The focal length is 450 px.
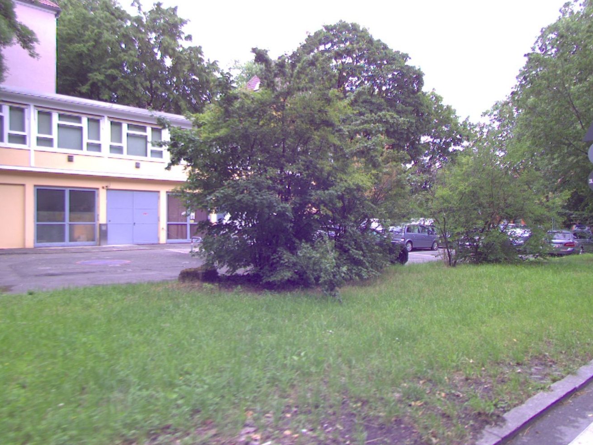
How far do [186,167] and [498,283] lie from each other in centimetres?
782

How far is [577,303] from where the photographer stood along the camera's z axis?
773 centimetres

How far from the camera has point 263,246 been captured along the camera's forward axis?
980 centimetres

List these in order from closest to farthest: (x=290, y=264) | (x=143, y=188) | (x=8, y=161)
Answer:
1. (x=290, y=264)
2. (x=8, y=161)
3. (x=143, y=188)

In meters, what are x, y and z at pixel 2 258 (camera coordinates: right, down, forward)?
(-12.12, 1.41, 18.17)

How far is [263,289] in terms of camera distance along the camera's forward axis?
958 centimetres

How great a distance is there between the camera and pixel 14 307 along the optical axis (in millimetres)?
6806

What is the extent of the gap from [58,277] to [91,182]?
14025mm

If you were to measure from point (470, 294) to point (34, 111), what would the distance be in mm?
22884

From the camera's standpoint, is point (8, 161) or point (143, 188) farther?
point (143, 188)

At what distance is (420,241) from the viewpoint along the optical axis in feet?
85.9

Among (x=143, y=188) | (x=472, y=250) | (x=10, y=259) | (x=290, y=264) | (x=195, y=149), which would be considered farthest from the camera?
(x=143, y=188)

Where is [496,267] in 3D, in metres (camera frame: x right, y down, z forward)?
(5.40, 1.17, 12.21)

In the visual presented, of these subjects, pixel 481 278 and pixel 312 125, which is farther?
pixel 481 278

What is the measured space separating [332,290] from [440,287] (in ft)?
8.28

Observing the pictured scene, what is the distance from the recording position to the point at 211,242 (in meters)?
9.41

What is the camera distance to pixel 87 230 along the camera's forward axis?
25.2 metres

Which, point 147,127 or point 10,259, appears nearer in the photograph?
point 10,259

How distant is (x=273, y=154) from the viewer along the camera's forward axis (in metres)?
10.6

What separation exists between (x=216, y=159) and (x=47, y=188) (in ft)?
57.6

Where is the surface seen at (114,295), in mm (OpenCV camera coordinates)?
(-3398, 1304, 8292)

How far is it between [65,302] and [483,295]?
294 inches

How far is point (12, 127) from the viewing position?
73.2 feet
